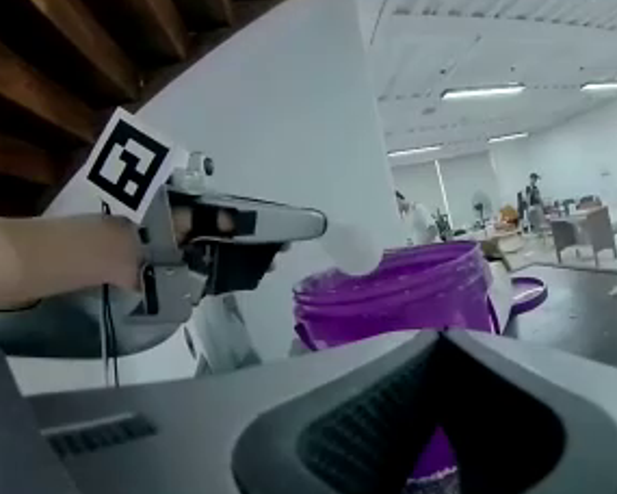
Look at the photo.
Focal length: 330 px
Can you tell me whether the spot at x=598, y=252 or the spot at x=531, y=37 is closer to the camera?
The spot at x=531, y=37.
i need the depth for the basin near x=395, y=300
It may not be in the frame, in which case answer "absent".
0.21m.
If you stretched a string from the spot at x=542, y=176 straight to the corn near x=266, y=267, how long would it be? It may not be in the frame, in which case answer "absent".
absent
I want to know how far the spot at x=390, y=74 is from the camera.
3.12m.
